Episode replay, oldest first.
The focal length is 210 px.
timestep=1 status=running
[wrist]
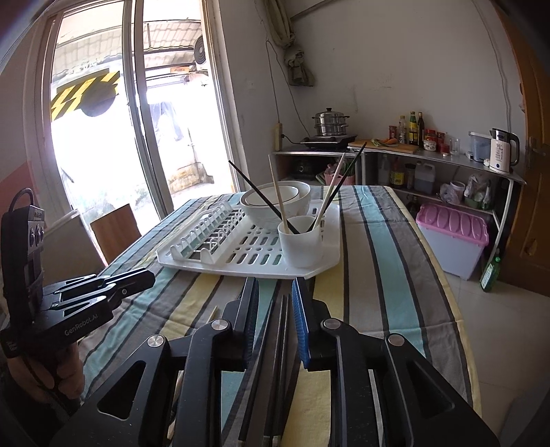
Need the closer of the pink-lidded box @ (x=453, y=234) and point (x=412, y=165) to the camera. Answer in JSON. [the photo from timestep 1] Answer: {"value": "pink-lidded box @ (x=453, y=234)"}
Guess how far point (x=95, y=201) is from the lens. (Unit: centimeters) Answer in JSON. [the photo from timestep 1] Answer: {"value_cm": 96.2}
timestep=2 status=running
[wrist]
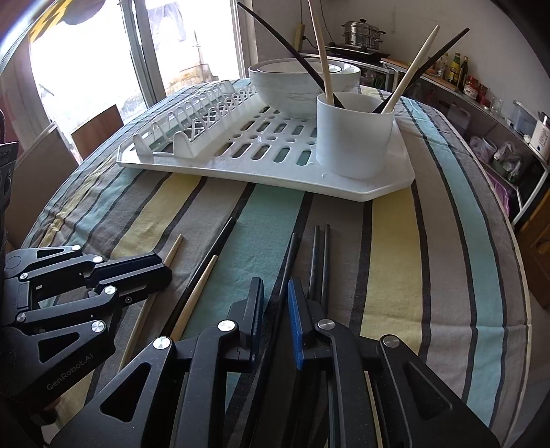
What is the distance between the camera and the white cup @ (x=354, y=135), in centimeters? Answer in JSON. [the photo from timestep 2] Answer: {"value_cm": 14.0}
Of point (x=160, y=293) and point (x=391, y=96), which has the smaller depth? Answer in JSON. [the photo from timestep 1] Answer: {"value": "point (x=160, y=293)"}
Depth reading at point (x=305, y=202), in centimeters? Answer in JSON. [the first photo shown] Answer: {"value_cm": 42.1}
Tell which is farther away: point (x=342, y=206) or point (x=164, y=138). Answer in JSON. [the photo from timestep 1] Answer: {"value": "point (x=164, y=138)"}
